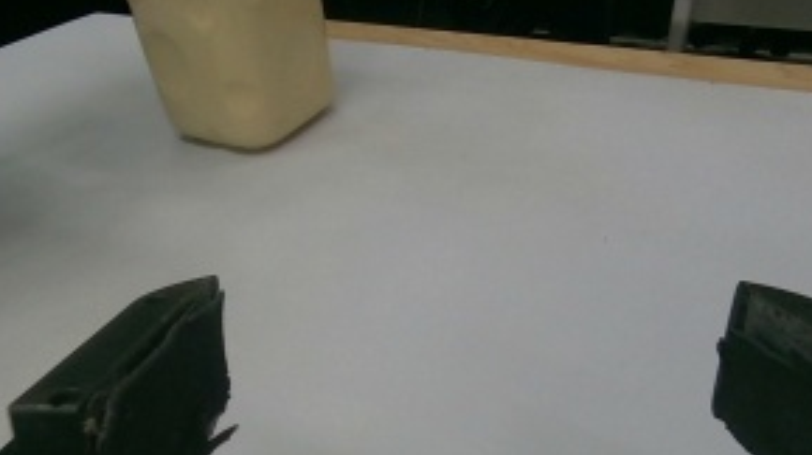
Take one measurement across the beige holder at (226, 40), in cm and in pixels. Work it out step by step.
True size ≈ 9.8 cm
Edge pixels: (145, 53), (323, 27)
Size in the image = sqrt((323 - 145)^2 + (53 - 27)^2) = 180 px
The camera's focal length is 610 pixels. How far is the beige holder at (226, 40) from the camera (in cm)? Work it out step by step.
Depth = focal length * true size / size in the image = 610 * 9.8 / 180 = 33.2 cm
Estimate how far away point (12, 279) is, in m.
0.277
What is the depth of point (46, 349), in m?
0.238
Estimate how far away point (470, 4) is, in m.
1.741
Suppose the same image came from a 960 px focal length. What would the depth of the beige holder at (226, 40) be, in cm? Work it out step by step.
Depth = focal length * true size / size in the image = 960 * 9.8 / 180 = 52.3 cm
